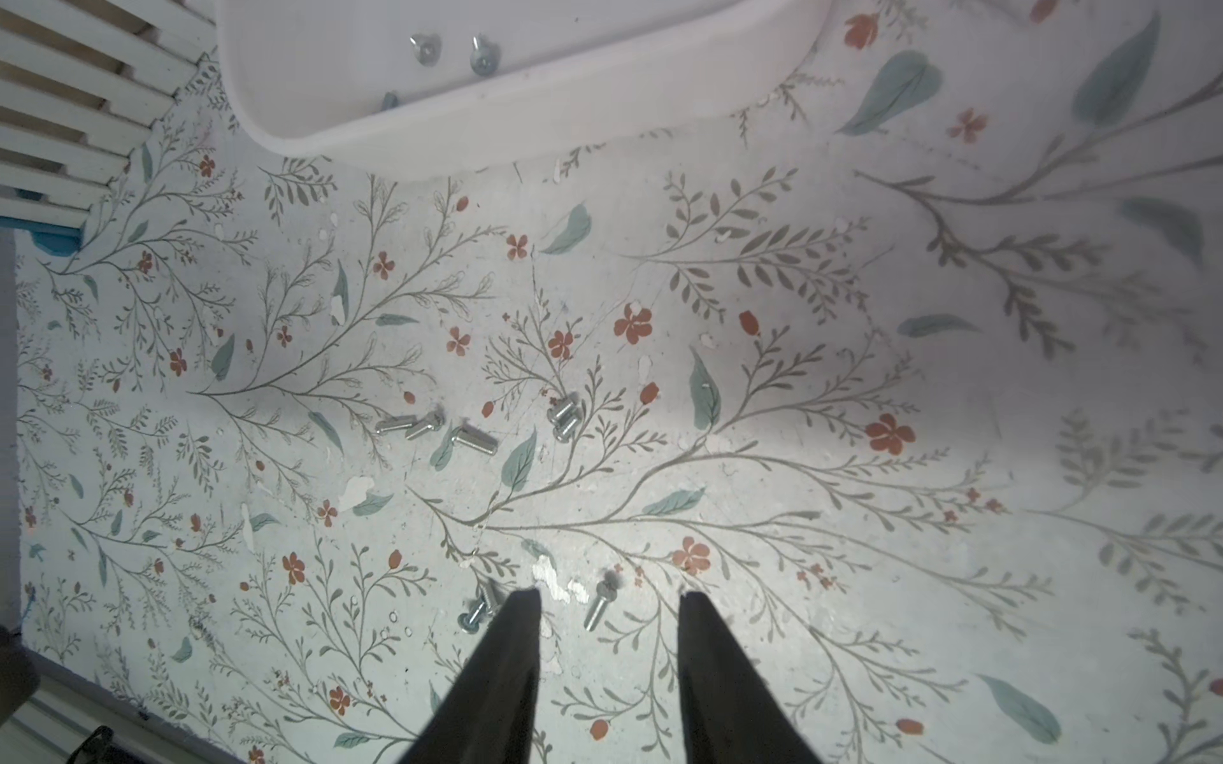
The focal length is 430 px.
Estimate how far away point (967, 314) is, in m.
0.151
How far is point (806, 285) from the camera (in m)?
0.168
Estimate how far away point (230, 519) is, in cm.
29.1
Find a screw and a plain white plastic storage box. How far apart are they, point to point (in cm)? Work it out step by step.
Screw: pixel (605, 593), depth ≈ 19.6 cm
Plain white plastic storage box: pixel (605, 67), depth ≈ 12.2 cm
Gap in the image plane ≈ 17.5 cm
Depth gap = 19.6 - 12.2 = 7.4 cm
Total distance = √(gap in the image plane² + depth gap²) = √(17.5² + 7.4²) = 19.0 cm
